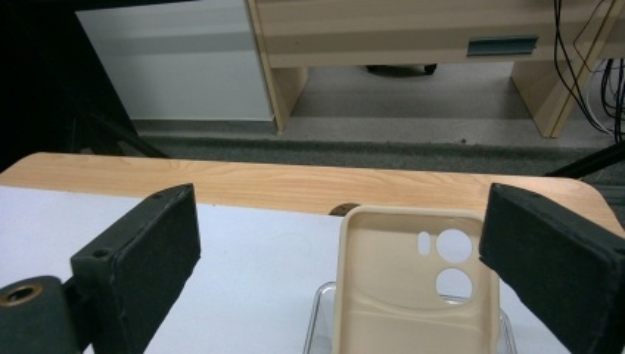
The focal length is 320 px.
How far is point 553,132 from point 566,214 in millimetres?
1581

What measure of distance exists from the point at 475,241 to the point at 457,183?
0.20 meters

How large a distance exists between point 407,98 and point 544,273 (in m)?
1.74

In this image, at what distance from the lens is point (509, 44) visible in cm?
110.6

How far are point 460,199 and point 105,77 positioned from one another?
140.8cm

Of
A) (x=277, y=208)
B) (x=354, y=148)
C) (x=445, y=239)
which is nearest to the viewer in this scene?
(x=445, y=239)

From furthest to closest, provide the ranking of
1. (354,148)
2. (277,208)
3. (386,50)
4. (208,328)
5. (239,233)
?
(354,148) > (386,50) > (277,208) > (239,233) > (208,328)

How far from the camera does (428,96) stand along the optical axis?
5.530 feet

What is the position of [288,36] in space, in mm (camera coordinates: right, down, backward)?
(-94, -559, -1273)

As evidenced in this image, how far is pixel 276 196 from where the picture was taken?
0.38 m

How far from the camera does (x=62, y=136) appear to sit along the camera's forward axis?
1334mm

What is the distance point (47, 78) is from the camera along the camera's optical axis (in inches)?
47.96

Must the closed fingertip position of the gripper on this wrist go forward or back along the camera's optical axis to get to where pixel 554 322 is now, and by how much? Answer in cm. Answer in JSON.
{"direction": "back", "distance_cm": 4.4}

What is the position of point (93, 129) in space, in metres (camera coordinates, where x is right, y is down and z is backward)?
(-0.931, -0.202, -1.356)

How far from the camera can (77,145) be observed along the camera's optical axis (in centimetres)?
135.2

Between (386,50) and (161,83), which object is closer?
(386,50)

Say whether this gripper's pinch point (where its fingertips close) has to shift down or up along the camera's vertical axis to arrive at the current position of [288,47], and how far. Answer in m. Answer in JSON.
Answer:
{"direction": "up", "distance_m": 0.533}

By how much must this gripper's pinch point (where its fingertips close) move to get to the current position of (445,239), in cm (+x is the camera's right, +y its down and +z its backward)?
(6.7, 2.9, -6.7)

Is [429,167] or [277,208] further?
[429,167]

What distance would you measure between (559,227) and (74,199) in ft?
1.55

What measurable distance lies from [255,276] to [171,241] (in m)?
0.22

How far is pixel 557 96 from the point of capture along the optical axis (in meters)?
1.25

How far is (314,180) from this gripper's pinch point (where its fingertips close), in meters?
0.28

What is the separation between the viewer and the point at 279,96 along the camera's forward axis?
152.1cm

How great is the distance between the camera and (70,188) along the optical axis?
17.21 inches

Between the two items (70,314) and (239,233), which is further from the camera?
(239,233)

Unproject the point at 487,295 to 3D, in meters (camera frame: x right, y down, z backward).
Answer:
(0.090, 0.061, -0.163)
